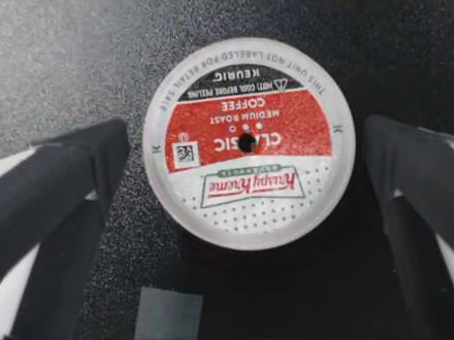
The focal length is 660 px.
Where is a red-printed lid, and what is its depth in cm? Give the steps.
Location: (249, 139)
Edge pixels: (143, 144), (354, 144)
Size in the image = 354 - 143 = 211 px
Real size ≈ 5.0 cm
Depth = focal length · real size / size in the image = 660 · 5.0 / 211 = 15.6 cm
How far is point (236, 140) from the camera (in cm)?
16.0
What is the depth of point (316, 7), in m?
0.20
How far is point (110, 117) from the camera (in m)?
0.20
